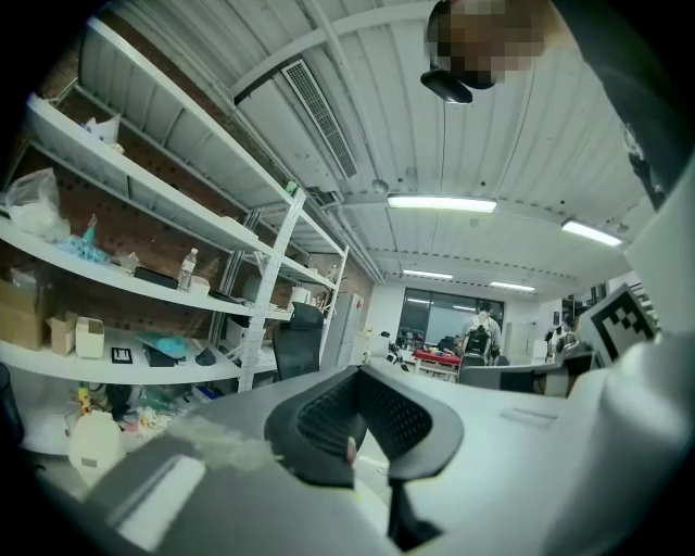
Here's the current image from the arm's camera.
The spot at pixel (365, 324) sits 488.9 centimetres from the camera.
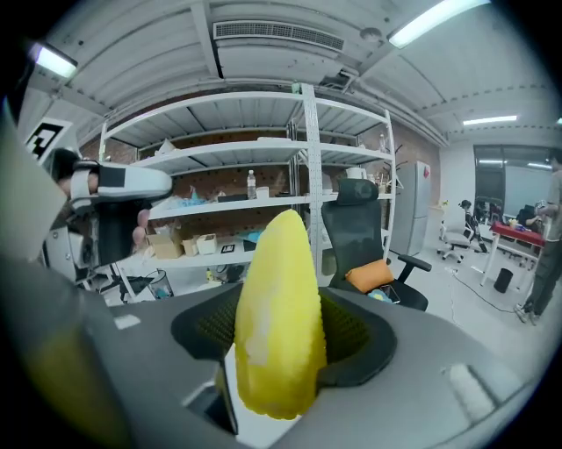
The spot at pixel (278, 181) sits 154.8 centimetres from the camera.
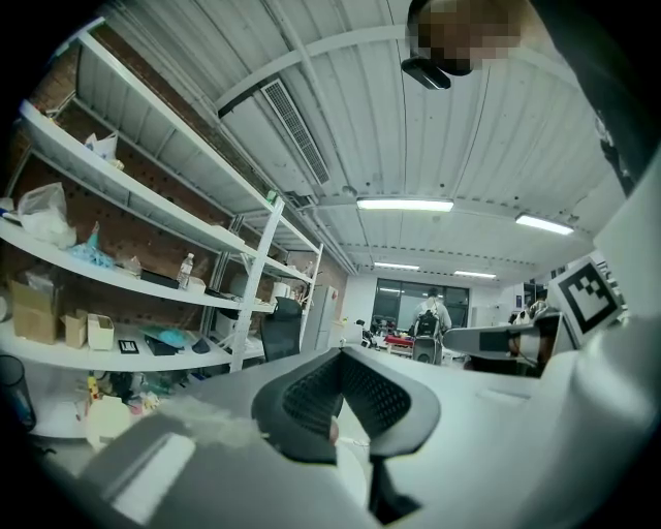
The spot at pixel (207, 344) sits 88.2 centimetres from the camera.
